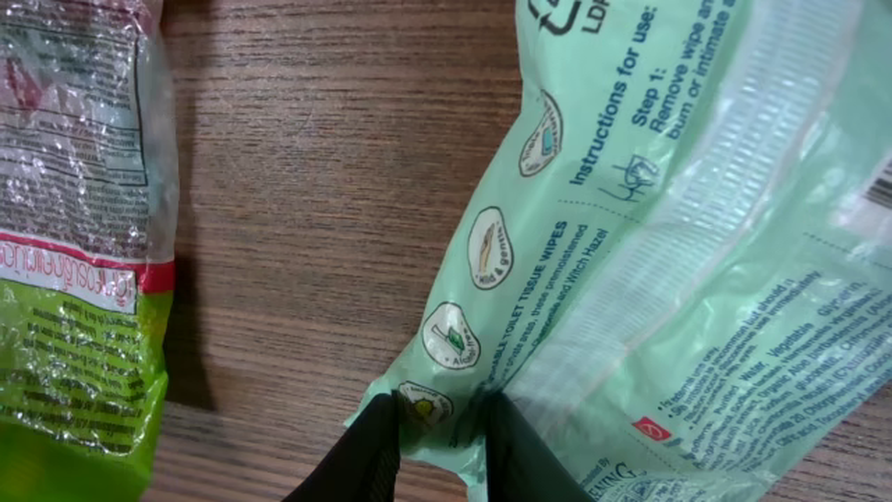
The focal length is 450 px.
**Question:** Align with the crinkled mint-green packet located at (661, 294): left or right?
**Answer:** right

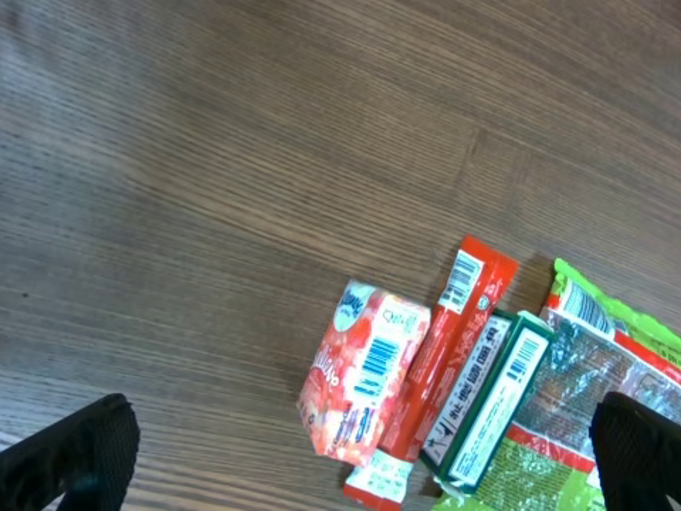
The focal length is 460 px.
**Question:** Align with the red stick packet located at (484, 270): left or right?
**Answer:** right

